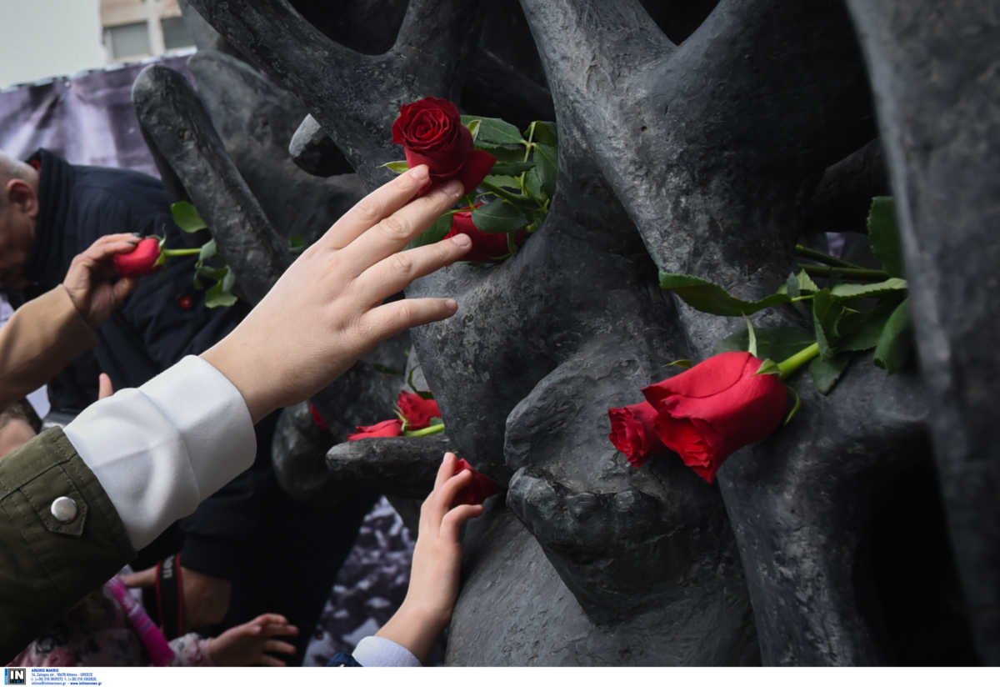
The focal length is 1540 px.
the red rose at 717,409 real width - 4.3 cm
estimated width of the white shirt cuff at 165,445 - 8.0 cm
